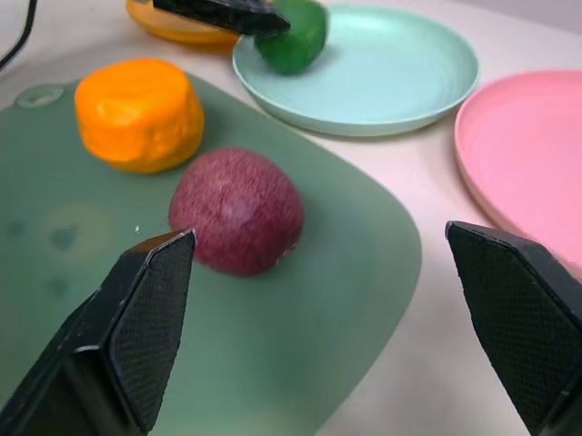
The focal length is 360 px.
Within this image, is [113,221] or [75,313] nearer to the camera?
[75,313]

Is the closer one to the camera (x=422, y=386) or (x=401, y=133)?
(x=422, y=386)

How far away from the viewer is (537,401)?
66mm

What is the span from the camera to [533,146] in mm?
239

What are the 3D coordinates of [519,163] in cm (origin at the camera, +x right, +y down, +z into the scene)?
(15.0, -3.4, 22.9)

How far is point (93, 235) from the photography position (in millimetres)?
200

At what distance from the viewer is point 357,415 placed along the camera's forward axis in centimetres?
14.5

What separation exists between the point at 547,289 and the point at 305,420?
0.112m

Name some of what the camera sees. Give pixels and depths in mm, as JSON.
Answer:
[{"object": "maroon toy", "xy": [238, 211], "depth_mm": 149}]

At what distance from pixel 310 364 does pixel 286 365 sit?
0.010 meters

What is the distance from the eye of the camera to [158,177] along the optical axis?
227mm

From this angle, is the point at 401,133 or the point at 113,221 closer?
the point at 113,221

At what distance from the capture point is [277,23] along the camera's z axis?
10.51 inches

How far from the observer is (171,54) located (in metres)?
0.344

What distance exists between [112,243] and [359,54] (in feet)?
0.881

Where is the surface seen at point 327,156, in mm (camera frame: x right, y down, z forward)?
(28, -41, 242)

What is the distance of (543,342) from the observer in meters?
0.065

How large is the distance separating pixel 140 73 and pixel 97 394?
0.192 m
